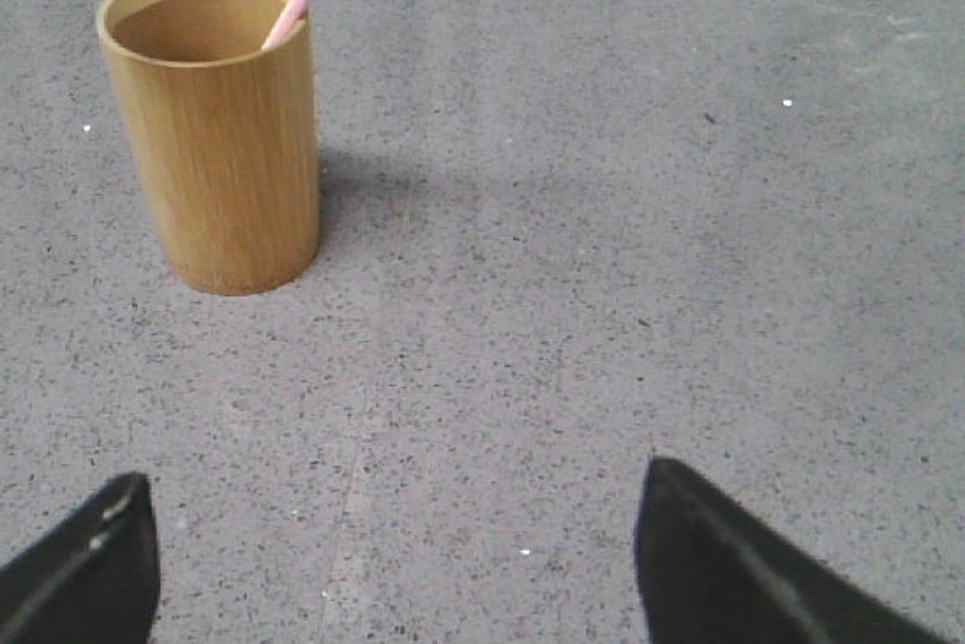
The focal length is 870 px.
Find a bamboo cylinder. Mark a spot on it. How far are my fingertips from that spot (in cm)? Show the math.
Where the fingertips would meet: pixel (416, 531), depth ≈ 11.7 cm
Bamboo cylinder: pixel (217, 112), depth ≈ 33.4 cm
Forward = object depth - fingertip depth = 33.4 - 11.7 = 21.7 cm
Right of the fingertips ≈ -7.1 cm
Down from the fingertips ≈ -10.1 cm
Total distance = √(forward² + right² + down²) = √(21.7² + (-7.1)² + (-10.1)²) = 25.0 cm
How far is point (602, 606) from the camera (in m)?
0.32
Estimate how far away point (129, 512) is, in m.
0.10
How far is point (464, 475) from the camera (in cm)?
35.5
